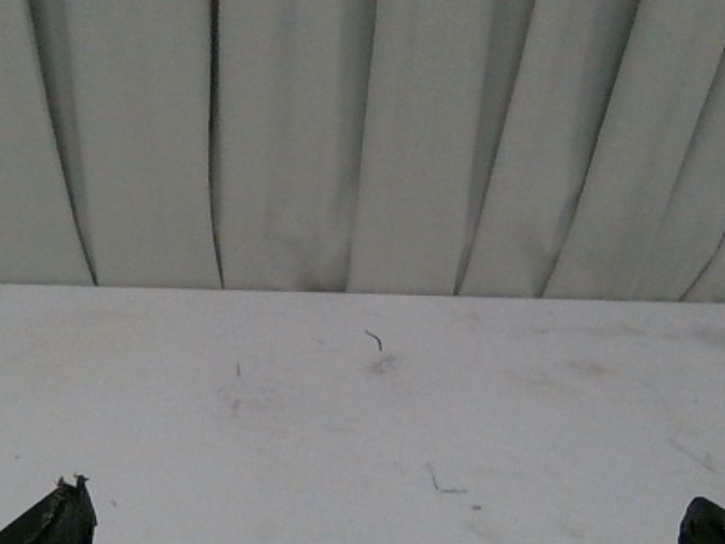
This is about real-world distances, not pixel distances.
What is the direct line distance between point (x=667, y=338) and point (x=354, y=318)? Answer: My estimate is 28.8 centimeters.
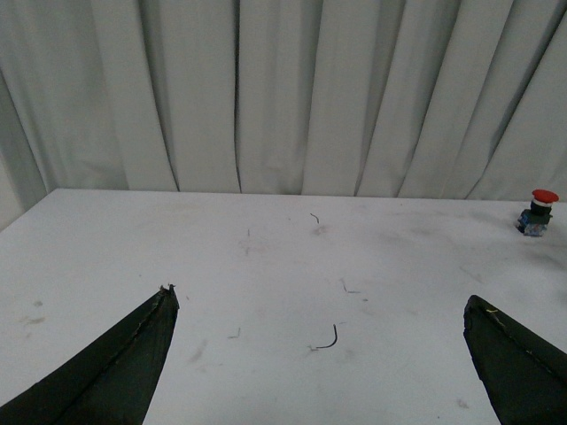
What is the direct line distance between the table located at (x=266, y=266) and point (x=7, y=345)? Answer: My estimate is 31.4 centimeters.
